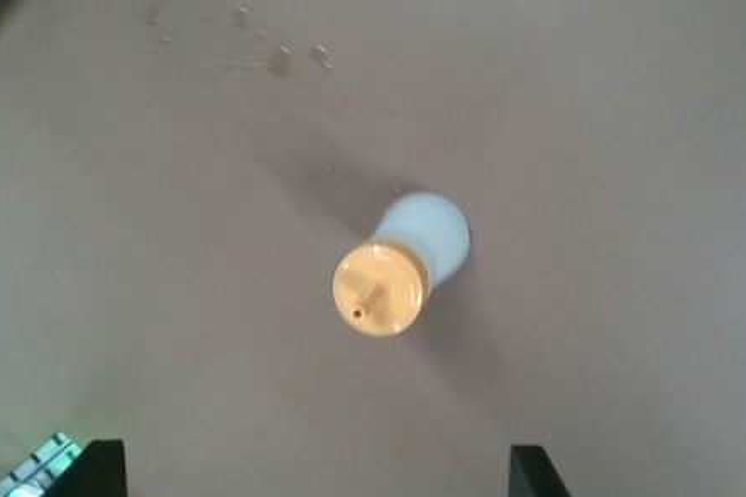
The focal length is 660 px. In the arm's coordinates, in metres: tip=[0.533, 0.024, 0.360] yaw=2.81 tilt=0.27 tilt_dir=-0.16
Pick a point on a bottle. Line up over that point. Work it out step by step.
Bottle: pixel (386, 279)
Spot straight below the gripper: (467, 223)
Gap right in the picture: about -0.031 m
Gap up in the picture: about -0.009 m
Picture right, in the arm's axes = (cos(yaw), sin(yaw)) = (cos(2.81), sin(2.81)) = (-0.946, 0.326)
Picture up, in the arm's axes = (-sin(yaw), cos(yaw)) = (-0.326, -0.946)
Move = gap right * picture right + gap up * picture up = -0.031 * (-0.946, 0.326) + (-0.009) * (-0.326, -0.946) = (0.032, -0.002) m
Target = tip + move = (0.533, 0.024) + (0.032, -0.002) = (0.565, 0.022) m
Length of the move = sqrt(0.032^2 + (-0.002)^2) = 0.032 m
Already lined up (within 0.02 m)? 0.032 >= 0.02, so no
